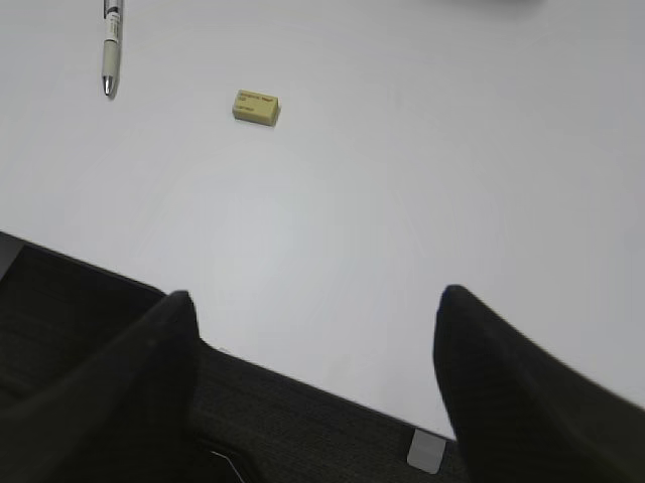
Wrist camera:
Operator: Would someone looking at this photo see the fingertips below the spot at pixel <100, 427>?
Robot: Nope
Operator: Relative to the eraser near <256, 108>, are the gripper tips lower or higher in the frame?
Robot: Lower
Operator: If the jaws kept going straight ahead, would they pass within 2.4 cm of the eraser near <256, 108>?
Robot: Nope
